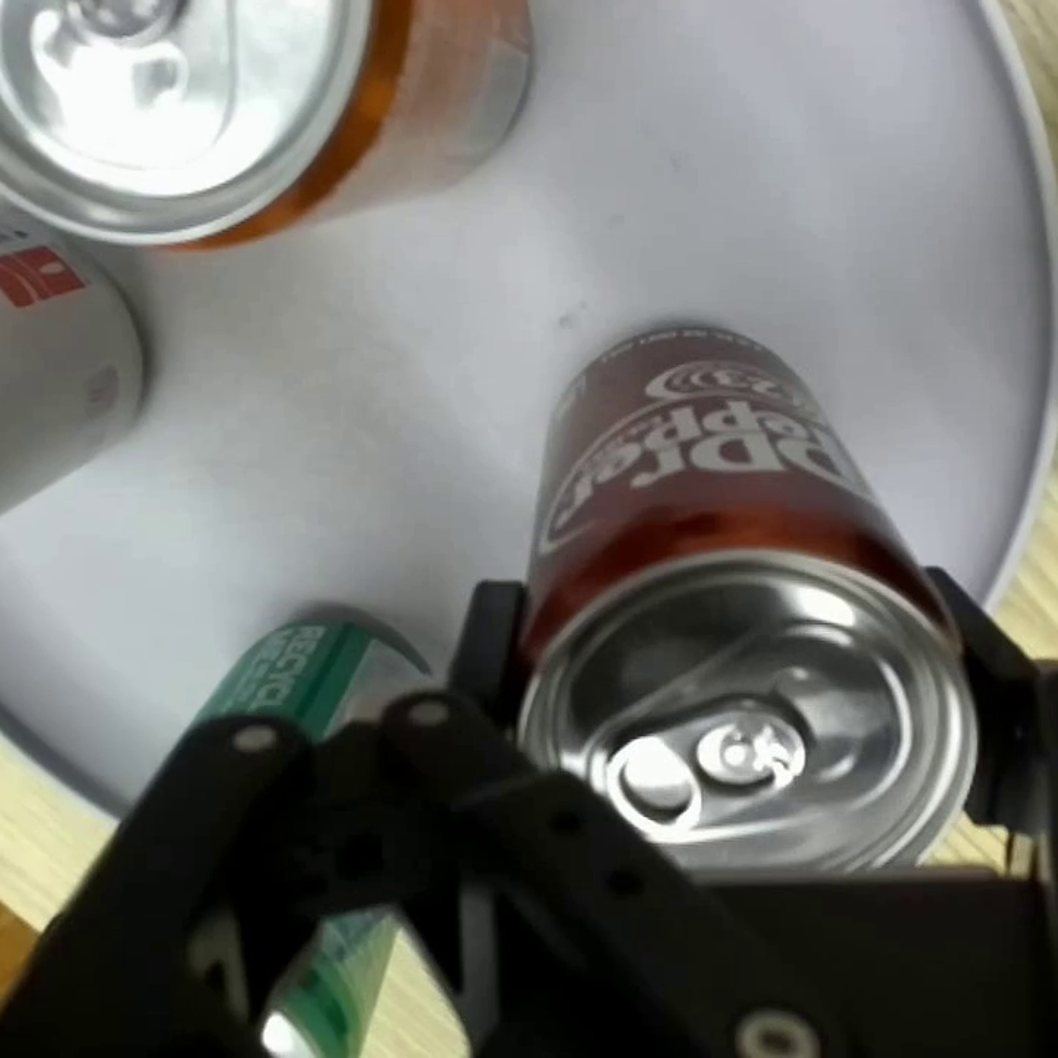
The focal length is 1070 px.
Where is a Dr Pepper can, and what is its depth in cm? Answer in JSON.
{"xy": [751, 700], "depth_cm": 13.4}
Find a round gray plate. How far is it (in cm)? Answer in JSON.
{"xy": [770, 174], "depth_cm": 20.0}
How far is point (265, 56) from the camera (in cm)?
10.9
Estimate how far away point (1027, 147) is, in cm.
18.1
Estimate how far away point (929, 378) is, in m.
0.207
